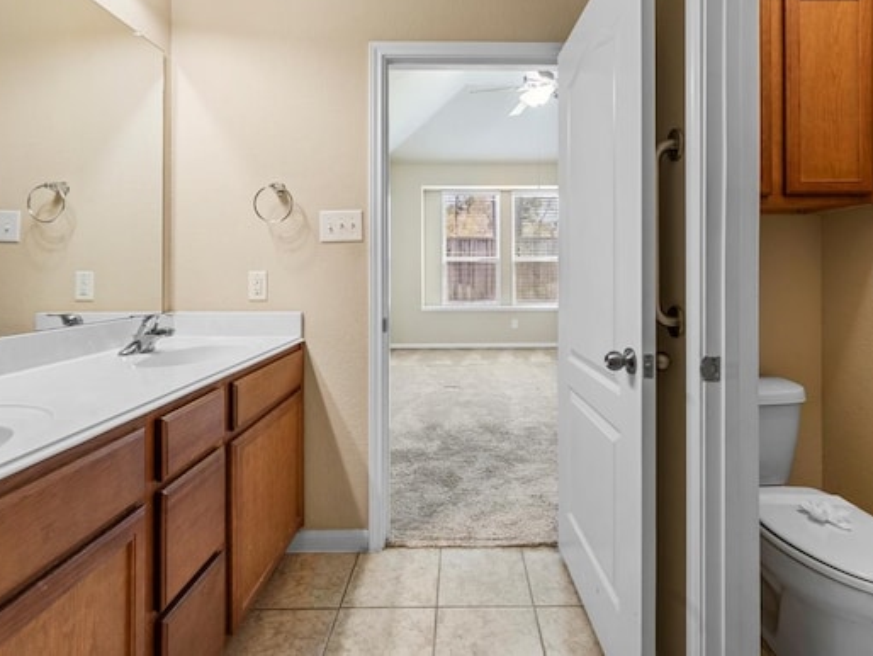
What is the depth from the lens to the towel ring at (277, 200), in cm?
197.9
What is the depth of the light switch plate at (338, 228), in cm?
197.3
